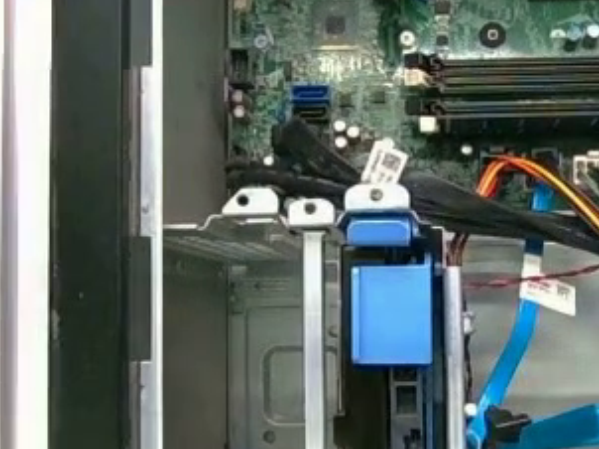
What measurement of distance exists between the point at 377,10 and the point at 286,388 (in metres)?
0.178

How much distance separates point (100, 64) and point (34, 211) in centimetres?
20.9

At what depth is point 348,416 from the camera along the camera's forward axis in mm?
211

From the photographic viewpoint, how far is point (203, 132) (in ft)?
1.043

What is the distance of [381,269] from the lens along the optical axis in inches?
8.24

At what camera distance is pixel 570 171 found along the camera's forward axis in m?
0.330

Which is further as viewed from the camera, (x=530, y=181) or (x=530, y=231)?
(x=530, y=181)

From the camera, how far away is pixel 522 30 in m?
0.351

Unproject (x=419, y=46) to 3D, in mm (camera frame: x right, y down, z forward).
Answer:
(55, -80, 358)

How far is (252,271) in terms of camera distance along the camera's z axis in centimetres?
37.2

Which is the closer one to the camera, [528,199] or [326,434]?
[326,434]

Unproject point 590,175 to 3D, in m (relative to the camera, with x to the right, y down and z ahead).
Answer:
(0.118, -0.020, 0.311)

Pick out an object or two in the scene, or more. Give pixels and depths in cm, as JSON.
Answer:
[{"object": "blue ribbon", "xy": [574, 430], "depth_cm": 23.0}, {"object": "disk", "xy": [391, 318], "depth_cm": 20.7}, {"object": "drive cage", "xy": [250, 380], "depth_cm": 36.8}]

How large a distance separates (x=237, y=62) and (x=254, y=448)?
17.4cm

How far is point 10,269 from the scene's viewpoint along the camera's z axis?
1.312 ft

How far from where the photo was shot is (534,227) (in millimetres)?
284

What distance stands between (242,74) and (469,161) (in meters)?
0.107

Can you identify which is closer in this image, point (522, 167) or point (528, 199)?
point (522, 167)
